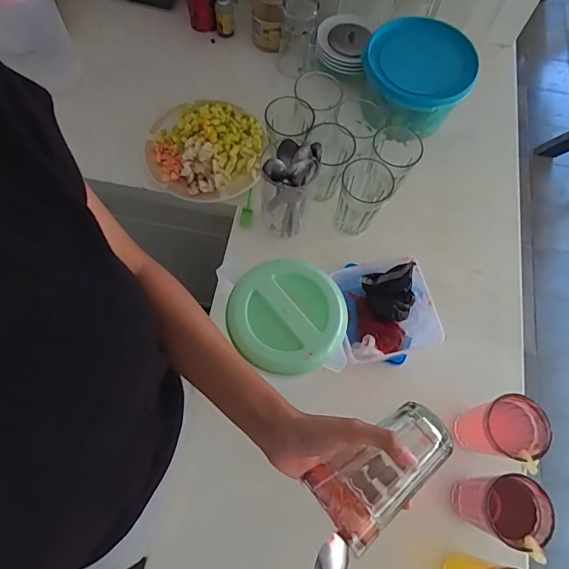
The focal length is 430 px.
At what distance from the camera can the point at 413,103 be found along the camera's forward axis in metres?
0.717

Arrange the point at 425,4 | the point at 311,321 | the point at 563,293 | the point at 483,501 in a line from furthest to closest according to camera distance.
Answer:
1. the point at 563,293
2. the point at 425,4
3. the point at 483,501
4. the point at 311,321

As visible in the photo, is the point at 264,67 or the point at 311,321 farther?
the point at 264,67

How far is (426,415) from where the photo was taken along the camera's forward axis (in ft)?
1.284

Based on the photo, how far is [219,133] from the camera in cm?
73.2

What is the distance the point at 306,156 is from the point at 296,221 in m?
0.140

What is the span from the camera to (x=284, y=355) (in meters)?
0.434

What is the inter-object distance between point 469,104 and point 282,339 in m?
0.657

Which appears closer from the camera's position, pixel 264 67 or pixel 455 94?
pixel 455 94

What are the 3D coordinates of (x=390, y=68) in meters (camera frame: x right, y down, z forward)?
(0.184, -0.375, 0.745)

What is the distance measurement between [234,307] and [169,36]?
2.363 ft

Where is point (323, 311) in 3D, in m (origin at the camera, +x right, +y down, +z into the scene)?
(0.041, 0.029, 0.451)

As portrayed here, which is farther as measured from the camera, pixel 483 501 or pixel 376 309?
pixel 376 309

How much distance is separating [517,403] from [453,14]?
0.813m

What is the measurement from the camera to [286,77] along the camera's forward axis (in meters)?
0.856

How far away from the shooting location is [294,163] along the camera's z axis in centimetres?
61.3

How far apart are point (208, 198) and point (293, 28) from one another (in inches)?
13.49

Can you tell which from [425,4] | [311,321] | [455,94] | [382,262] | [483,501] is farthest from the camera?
[425,4]

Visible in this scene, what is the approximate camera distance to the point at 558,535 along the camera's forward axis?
134.5 centimetres

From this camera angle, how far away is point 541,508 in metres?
0.504

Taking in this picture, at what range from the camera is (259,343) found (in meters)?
0.437

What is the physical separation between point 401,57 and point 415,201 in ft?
0.952

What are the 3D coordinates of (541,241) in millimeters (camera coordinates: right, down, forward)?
(1049, -174, 1751)
